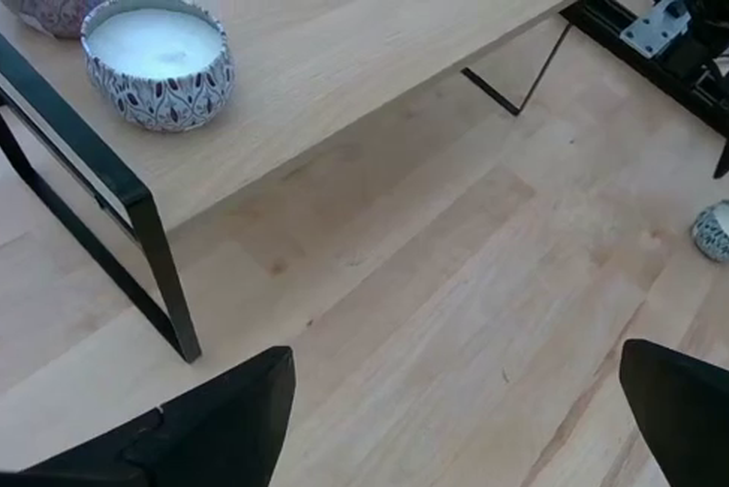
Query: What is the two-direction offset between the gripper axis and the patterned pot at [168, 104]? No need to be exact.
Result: left 12 cm, then up 5 cm
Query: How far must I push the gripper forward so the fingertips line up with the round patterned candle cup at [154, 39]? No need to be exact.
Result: 15 cm
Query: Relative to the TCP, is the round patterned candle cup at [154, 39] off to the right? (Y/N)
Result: N
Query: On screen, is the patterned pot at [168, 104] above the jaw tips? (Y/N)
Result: Y
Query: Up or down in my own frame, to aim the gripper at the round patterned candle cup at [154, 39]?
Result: up
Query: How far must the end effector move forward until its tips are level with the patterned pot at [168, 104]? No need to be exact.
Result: 13 cm
